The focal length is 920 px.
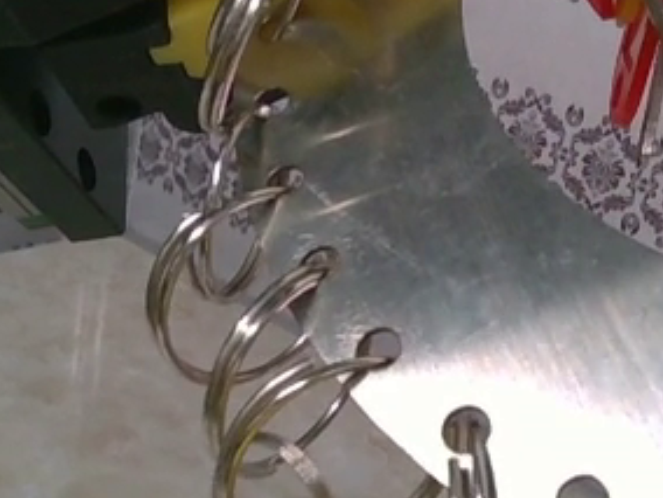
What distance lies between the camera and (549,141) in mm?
616

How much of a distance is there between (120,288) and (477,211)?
0.700 metres

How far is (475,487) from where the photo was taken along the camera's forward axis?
0.076 m

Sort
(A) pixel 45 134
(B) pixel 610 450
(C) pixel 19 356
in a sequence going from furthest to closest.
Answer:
(C) pixel 19 356, (A) pixel 45 134, (B) pixel 610 450

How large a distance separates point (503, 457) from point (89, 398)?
0.574 metres

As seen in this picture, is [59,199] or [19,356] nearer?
[59,199]

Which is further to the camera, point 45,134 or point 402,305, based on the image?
point 45,134

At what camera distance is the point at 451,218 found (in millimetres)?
89

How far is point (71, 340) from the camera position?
68.0 centimetres

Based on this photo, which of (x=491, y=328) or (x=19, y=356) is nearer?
(x=491, y=328)

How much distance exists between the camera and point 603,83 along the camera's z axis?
0.583m

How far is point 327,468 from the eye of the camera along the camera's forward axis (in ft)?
1.934

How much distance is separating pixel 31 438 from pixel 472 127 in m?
0.531

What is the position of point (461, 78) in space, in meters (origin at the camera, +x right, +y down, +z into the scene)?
(0.014, -0.018, 0.097)

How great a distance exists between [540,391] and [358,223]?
2.5 cm

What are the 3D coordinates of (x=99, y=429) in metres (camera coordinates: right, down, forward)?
(-0.138, 0.109, 0.591)

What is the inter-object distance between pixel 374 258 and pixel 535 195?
17 mm

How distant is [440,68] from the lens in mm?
99

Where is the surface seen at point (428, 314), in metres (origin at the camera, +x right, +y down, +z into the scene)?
(0.009, 0.006, 0.085)

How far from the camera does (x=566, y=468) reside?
75 millimetres

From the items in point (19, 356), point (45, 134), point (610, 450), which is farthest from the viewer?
point (19, 356)

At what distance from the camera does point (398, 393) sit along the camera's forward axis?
0.083m

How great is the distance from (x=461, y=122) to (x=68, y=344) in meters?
0.618
